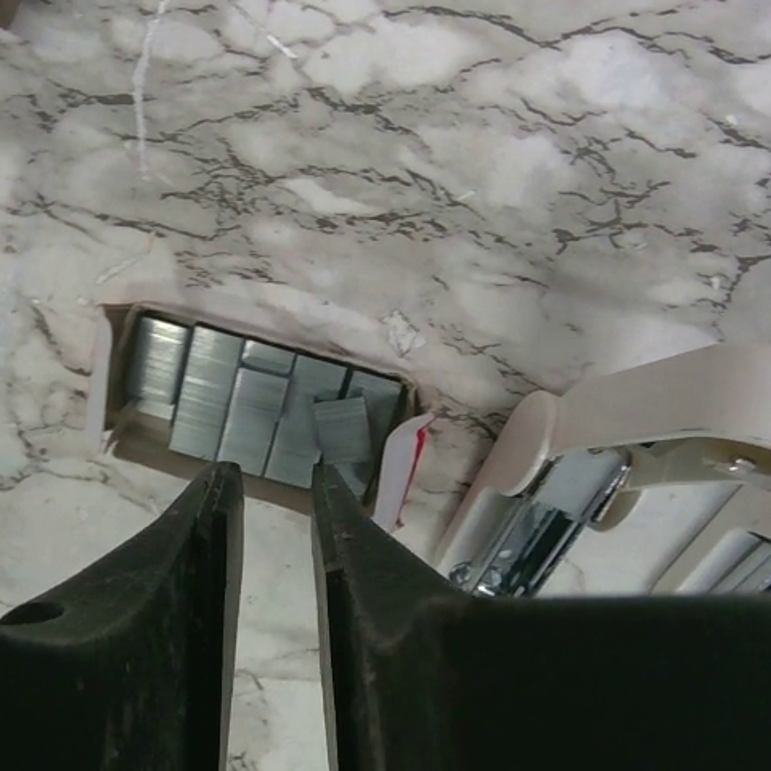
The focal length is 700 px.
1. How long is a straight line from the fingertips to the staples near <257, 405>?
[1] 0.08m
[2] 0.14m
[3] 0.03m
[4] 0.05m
3
